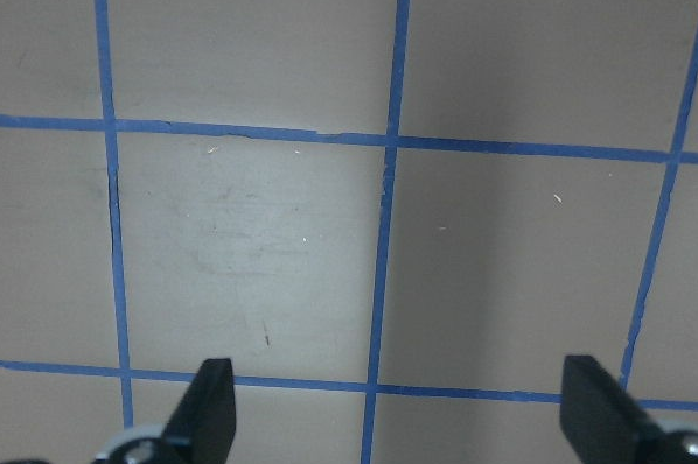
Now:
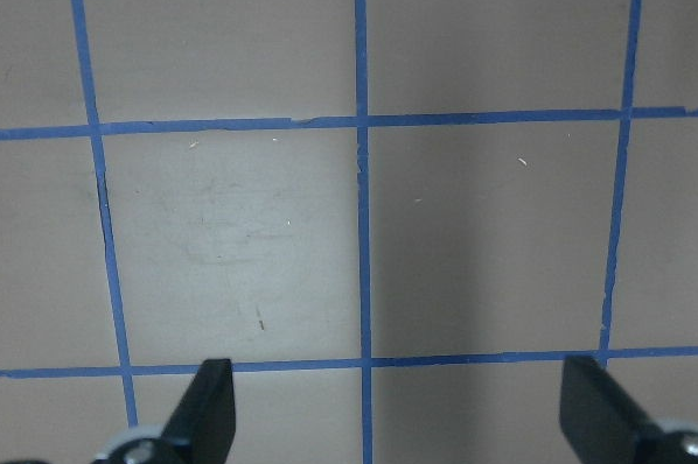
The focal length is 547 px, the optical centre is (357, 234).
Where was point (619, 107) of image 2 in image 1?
[667, 150]
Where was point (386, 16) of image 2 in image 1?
[429, 32]
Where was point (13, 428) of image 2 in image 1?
[6, 418]
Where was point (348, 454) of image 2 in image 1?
out of view
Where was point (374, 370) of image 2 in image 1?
[378, 396]
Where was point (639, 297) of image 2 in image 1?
[663, 349]
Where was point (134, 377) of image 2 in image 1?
[133, 380]
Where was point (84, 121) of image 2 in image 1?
[99, 115]
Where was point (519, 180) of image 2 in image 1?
[552, 217]
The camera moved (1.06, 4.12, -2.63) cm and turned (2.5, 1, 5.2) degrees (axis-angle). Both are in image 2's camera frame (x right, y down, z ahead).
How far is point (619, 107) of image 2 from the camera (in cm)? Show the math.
Match in image 1: (667, 150)
Lens distortion: small
Without the rotation = (667, 150) rotated by (-2.5, -1, -5.2) degrees = (645, 148)
Disparity in y = 148 - 107 = 41 px
Pixels from centre = 148 - 234 = -86 px
Depth = (focal length * move down - pixels from centre * move ahead) / disparity = (547 * 4.12 - (-86) * (-2.63)) / 41 = (2253.64 - 226.18) / 41 = 2027.46 / 41 = 49.5 cm
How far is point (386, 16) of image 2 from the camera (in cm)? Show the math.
Match in image 1: (429, 32)
Lens distortion: small
Without the rotation = (429, 32) rotated by (-2.5, -1, -5.2) degrees = (401, 54)
Disparity in y = 54 - 16 = 38 px
Pixels from centre = 54 - 234 = -180 px
Depth = (focal length * move down - pixels from centre * move ahead) / disparity = (547 * 4.12 - (-180) * (-2.63)) / 38 = (2253.64 - 473.4) / 38 = 1780.24 / 38 = 46.8 cm
